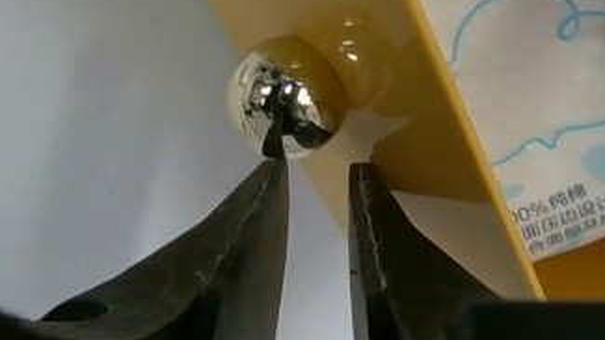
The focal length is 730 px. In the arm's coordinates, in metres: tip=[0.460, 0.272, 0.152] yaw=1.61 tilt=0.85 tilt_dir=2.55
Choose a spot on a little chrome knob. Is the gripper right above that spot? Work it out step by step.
Little chrome knob: at (282, 104)
Going straight down, the gripper lands at: (121, 73)
Offset right in the image ≈ -0.011 m (measured in the arm's xy plane; from this camera angle, the point appears right of the landing spot)
Offset up in the image ≈ 0.018 m (measured in the arm's xy plane; from this camera angle, the point appears below the landing spot)
Image right, in the arm's axes = (cos(yaw), sin(yaw)) = (cos(1.61), sin(1.61)) = (-0.039, 0.999)
Image up, in the arm's axes = (-sin(yaw), cos(yaw)) = (-0.999, -0.039)
Move = offset right · image right + offset up · image up = -0.011 · (-0.039, 0.999) + 0.018 · (-0.999, -0.039) = (-0.018, -0.012) m
New position = tip + move = (0.460, 0.272) + (-0.018, -0.012) = (0.442, 0.260) m
Length of the move = √((-0.018)² + (-0.012)²) = 0.022 m
Lined up (within 0.02 m)? 0.022 ≥ 0.02, so no
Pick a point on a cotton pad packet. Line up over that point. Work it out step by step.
Cotton pad packet: at (514, 17)
Going straight down, the gripper lands at: (121, 73)
Offset right in the image ≈ 0.039 m
Offset up in the image ≈ 0.031 m
Image right, in the arm's axes = (cos(yaw), sin(yaw)) = (cos(1.61), sin(1.61)) = (-0.039, 0.999)
Image up, in the arm's axes = (-sin(yaw), cos(yaw)) = (-0.999, -0.039)
Move = offset right · image right + offset up · image up = 0.039 · (-0.039, 0.999) + 0.031 · (-0.999, -0.039) = (-0.032, 0.038) m
New position = tip + move = (0.460, 0.272) + (-0.032, 0.038) = (0.428, 0.310) m
Length of the move = √((-0.032)² + 0.038²) = 0.050 m
Lined up to begin with (within 0.02 m)? 0.050 ≥ 0.02, so no
